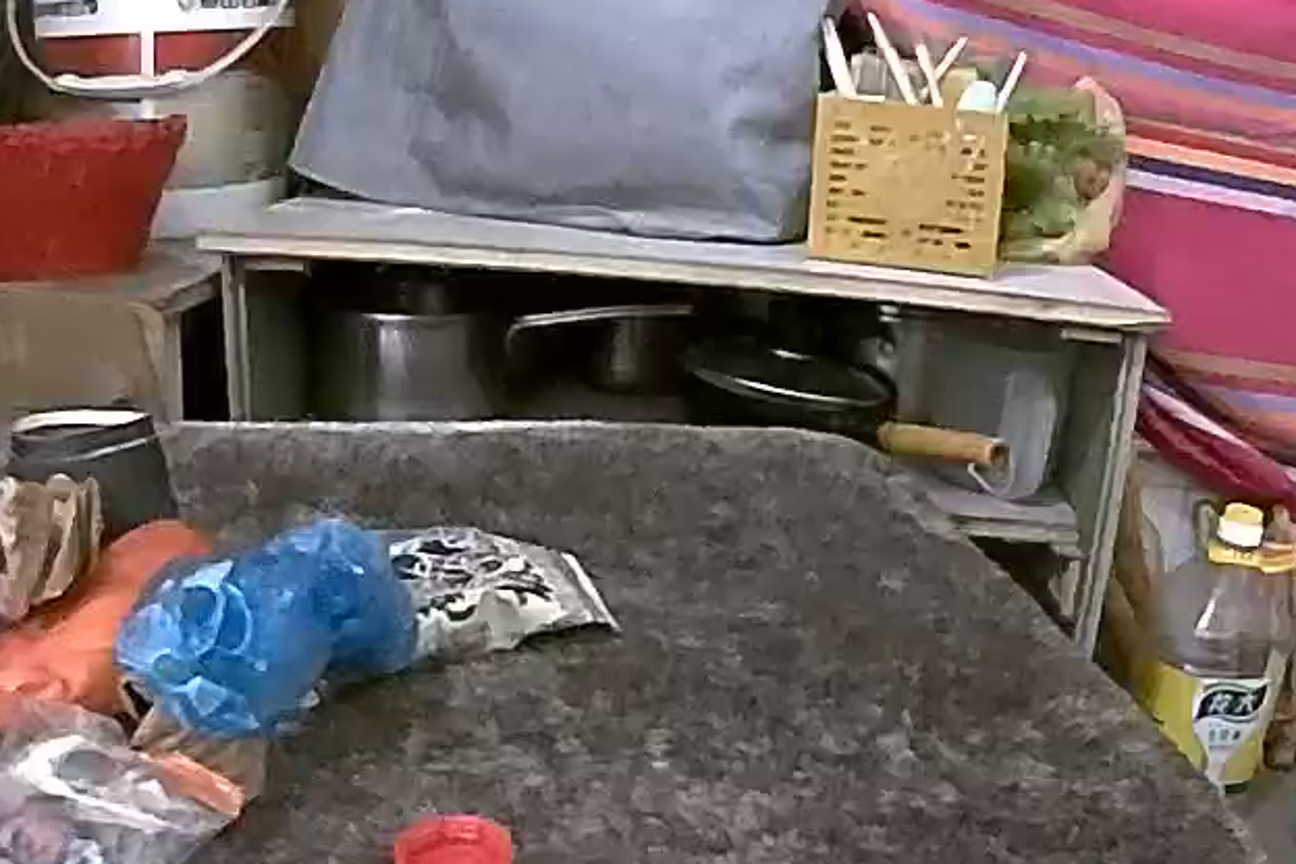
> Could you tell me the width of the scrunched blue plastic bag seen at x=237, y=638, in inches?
I'd say 1.9 inches.
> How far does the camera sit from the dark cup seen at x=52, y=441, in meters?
The depth is 0.449 meters.
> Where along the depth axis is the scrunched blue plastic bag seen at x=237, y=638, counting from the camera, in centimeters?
Close to 31.7 centimeters.
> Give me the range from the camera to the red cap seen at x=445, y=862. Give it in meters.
0.324 meters or so.
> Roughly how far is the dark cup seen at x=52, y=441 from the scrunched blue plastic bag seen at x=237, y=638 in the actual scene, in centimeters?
Around 17.8 centimeters.
